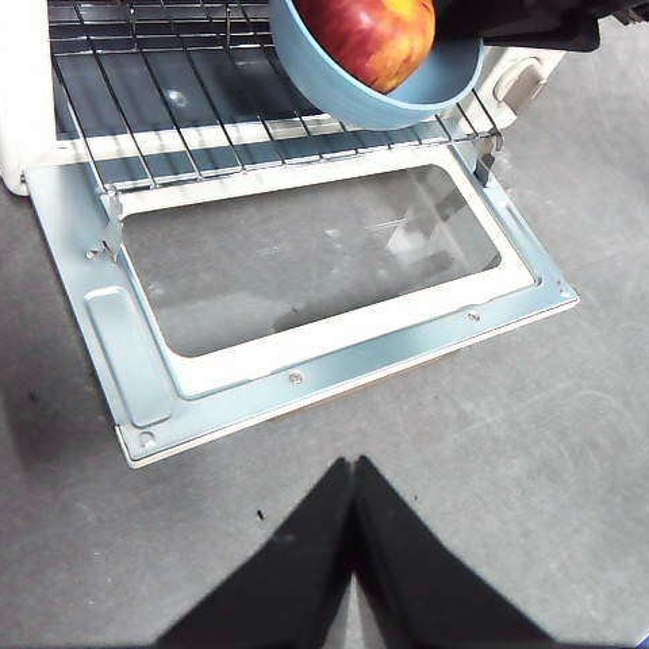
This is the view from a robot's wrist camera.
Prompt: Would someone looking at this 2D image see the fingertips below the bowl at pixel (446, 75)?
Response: yes

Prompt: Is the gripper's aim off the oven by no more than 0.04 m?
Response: no

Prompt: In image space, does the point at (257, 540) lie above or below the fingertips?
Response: below

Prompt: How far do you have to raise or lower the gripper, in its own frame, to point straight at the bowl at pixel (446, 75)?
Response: up by 0.082 m

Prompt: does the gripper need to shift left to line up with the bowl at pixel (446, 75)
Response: no

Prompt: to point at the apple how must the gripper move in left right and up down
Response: right by 0.011 m / up by 0.096 m

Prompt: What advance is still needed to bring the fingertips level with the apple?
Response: 0.224 m

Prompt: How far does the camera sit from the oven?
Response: 0.390 m

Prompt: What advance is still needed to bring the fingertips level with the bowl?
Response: 0.268 m

